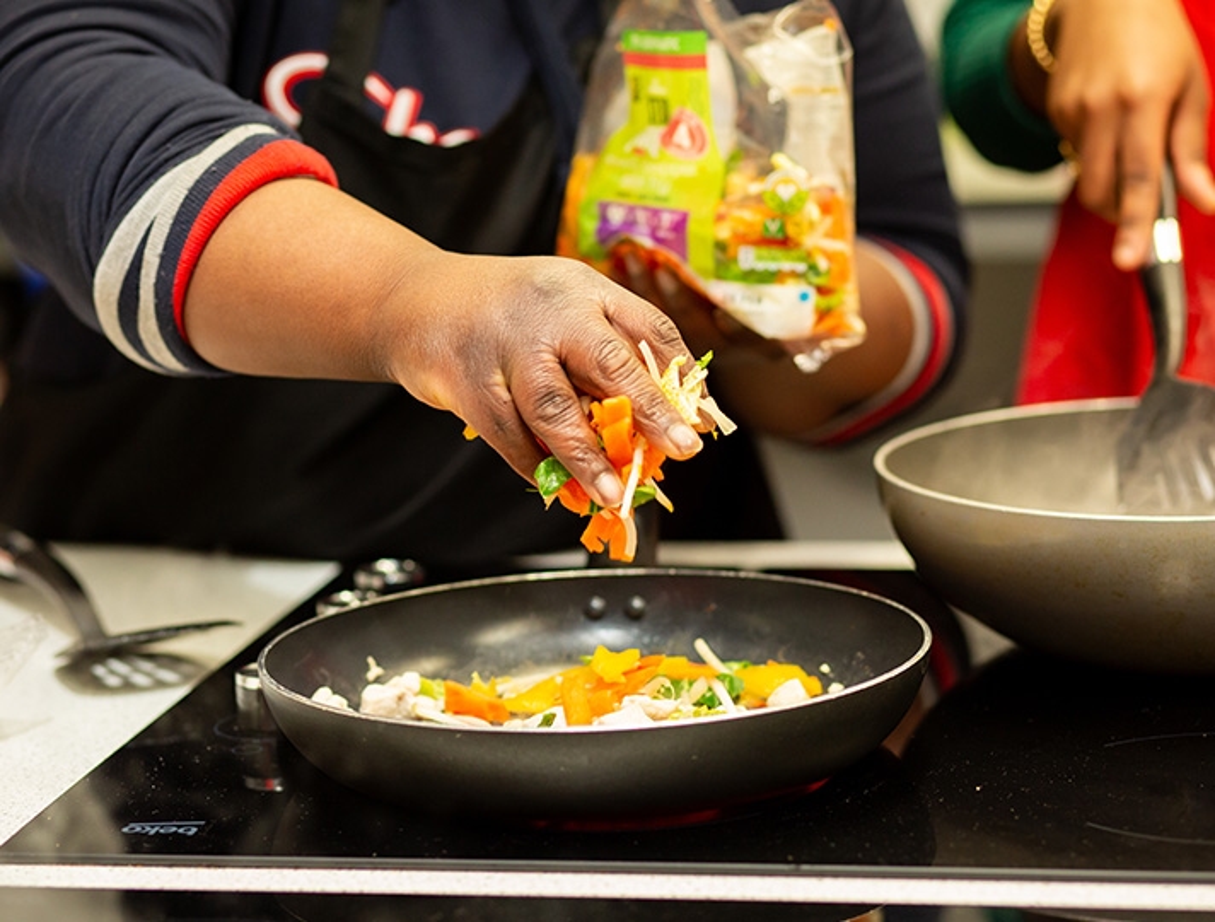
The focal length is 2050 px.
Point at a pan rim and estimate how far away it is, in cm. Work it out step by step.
Pixel: (601, 572)
Edges: (258, 665), (929, 634)
Size in pixels = √((929 - 258)² + (665 - 634)²) = 672 px
Real size ≈ 29.9 cm
Distance = focal length × real size / size in pixels = 2050 × 29.9 / 672 = 91.2 cm
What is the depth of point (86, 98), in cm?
86.8
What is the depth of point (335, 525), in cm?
117.1
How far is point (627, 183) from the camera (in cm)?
100.2
